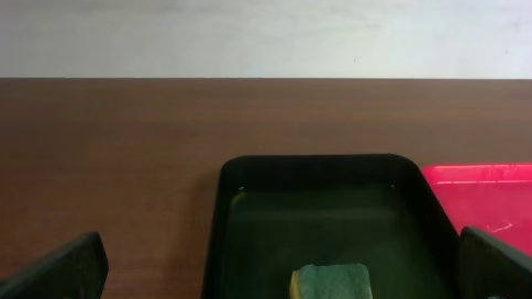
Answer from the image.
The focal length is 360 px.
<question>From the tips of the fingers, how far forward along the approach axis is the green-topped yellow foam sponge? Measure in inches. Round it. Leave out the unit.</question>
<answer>4</answer>
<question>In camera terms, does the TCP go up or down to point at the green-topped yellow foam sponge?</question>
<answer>down</answer>
